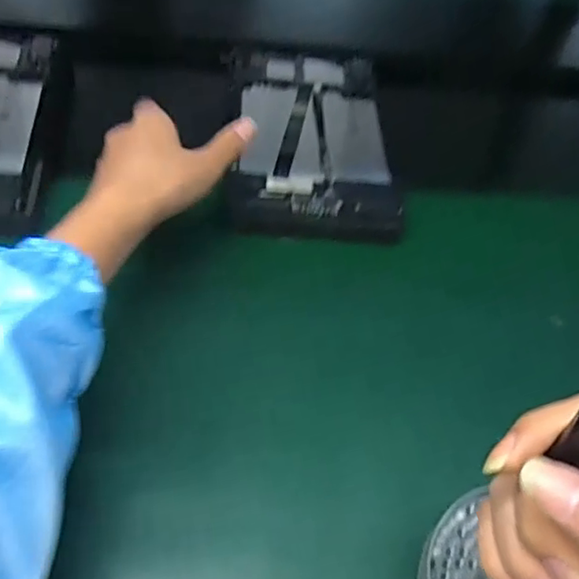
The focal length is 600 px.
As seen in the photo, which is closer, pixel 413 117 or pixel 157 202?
pixel 157 202

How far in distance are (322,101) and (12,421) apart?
45.1cm

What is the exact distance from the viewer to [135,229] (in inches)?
13.39

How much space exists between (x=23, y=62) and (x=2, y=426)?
45.3 centimetres

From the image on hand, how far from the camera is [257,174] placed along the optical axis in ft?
1.648

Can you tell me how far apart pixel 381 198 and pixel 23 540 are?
0.370 m

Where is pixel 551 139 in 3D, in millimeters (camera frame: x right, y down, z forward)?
(396, -226, 902)

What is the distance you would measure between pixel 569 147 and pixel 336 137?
0.476 meters

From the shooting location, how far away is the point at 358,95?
1.969 ft

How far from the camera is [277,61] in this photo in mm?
617

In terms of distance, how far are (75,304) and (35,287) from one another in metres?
0.020

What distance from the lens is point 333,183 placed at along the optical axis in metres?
0.503

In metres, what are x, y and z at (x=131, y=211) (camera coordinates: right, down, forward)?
(-0.089, -0.044, 0.336)

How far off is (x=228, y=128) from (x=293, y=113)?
15.0 cm

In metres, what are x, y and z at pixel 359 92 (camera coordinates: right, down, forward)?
(0.071, -0.199, 0.603)

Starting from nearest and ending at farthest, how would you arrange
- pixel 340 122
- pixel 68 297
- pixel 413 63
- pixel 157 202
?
pixel 68 297
pixel 157 202
pixel 340 122
pixel 413 63

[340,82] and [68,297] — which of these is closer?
[68,297]

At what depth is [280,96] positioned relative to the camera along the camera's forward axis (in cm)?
58.2

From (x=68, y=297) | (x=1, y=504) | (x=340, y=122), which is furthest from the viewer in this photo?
(x=340, y=122)

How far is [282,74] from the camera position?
60.4 cm

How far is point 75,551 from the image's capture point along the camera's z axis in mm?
355

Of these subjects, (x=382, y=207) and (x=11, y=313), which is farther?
(x=382, y=207)

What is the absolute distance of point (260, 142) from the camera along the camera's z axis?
530 millimetres
